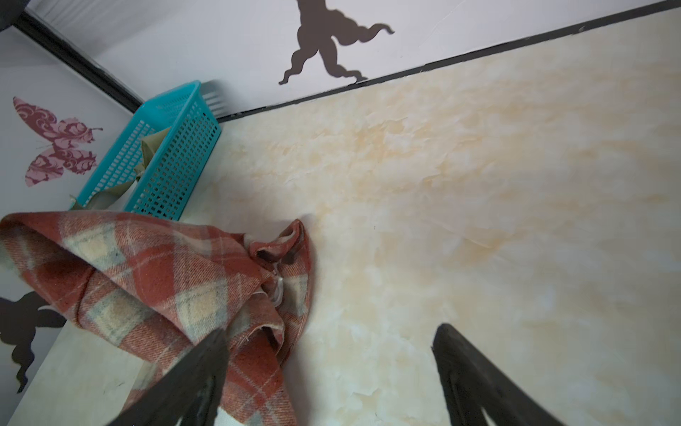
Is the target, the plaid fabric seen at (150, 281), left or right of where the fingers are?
left

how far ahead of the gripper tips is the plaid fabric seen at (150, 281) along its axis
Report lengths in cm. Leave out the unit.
11.2

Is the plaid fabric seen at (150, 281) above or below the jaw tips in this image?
above

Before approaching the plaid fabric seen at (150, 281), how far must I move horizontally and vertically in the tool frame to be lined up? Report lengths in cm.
left 17.8, down 7.5

